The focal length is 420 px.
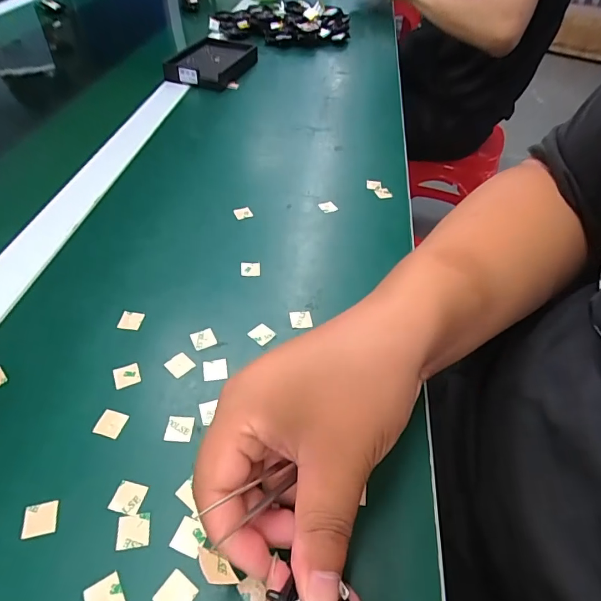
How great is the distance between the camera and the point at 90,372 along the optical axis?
0.27 metres

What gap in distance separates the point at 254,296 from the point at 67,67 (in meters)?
1.41

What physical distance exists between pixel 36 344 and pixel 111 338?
47mm

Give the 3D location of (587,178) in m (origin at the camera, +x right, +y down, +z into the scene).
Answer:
(0.192, -0.081, 0.279)

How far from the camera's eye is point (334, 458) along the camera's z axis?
174 mm

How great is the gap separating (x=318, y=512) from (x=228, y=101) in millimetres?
555

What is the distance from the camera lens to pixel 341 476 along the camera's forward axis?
6.77 inches

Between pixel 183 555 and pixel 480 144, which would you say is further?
pixel 480 144

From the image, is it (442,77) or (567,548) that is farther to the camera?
(442,77)

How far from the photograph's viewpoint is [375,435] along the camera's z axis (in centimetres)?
17.8

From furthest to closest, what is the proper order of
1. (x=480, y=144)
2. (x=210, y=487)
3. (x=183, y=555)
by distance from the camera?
(x=480, y=144) > (x=183, y=555) > (x=210, y=487)

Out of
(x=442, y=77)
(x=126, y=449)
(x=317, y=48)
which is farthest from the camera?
(x=442, y=77)

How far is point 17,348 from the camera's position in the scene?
278 millimetres

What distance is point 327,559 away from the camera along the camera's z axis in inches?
6.48

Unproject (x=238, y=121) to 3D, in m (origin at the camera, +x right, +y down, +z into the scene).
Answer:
(-0.081, -0.232, 0.540)

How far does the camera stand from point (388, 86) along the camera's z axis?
71.4cm

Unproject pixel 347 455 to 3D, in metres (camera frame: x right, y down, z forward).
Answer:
(0.020, 0.065, 0.174)

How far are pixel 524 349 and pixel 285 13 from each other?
30.38 inches

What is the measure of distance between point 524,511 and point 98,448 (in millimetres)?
245

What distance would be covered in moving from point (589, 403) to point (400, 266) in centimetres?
12.3

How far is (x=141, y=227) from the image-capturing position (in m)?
0.37

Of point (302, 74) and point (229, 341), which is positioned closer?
point (229, 341)

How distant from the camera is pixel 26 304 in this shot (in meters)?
0.31
